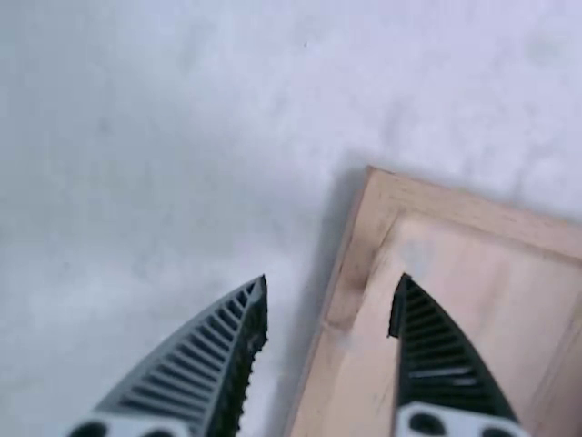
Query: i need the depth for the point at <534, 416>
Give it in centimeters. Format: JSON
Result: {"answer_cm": 15}
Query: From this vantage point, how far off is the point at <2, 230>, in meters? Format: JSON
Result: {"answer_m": 0.13}
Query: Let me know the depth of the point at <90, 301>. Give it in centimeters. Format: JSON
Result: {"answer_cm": 13}
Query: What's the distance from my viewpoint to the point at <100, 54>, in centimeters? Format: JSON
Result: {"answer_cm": 12}
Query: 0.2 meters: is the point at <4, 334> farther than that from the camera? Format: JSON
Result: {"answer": false}
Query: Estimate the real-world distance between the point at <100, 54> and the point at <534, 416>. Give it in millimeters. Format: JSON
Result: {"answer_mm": 188}
